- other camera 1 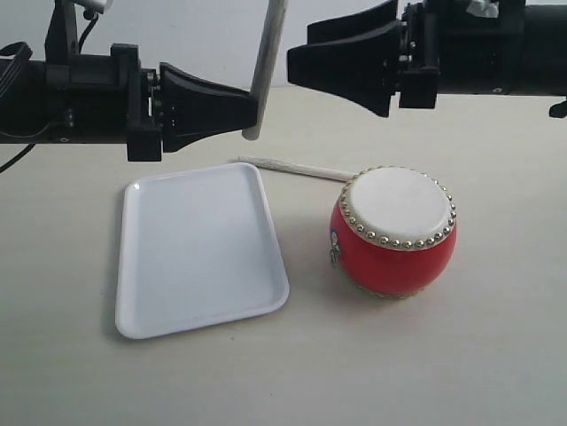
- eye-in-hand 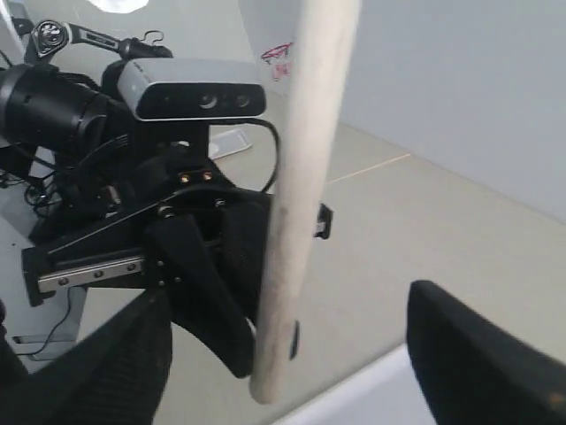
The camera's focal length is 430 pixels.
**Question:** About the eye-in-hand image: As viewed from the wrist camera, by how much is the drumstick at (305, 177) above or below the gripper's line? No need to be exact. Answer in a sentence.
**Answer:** Nudge it 40 mm up.

